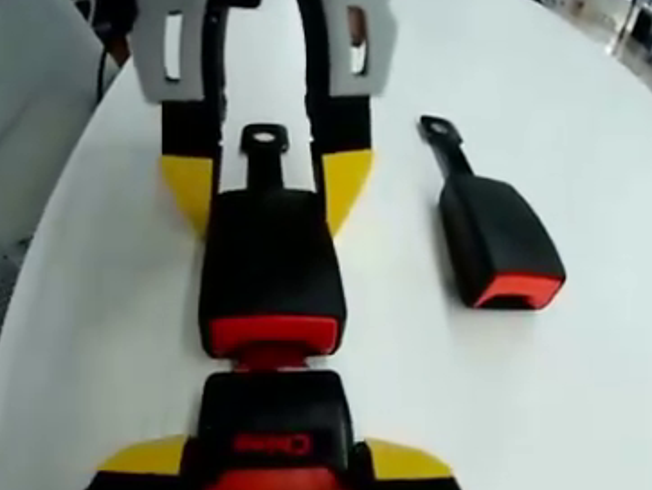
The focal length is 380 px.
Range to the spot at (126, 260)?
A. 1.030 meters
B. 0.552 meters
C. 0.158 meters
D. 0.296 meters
C. 0.158 meters
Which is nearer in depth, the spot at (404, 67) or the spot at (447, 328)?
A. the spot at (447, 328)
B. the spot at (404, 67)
A. the spot at (447, 328)
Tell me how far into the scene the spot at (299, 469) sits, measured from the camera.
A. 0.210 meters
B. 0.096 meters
B. 0.096 meters
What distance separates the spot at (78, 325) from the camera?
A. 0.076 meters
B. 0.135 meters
B. 0.135 meters
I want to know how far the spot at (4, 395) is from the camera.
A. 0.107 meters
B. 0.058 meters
A. 0.107 meters
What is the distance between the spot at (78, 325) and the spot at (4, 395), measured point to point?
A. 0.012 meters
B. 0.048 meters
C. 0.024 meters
B. 0.048 meters
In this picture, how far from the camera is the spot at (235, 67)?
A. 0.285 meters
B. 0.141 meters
A. 0.285 meters
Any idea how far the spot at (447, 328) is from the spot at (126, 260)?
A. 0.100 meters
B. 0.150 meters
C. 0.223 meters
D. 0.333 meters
B. 0.150 meters
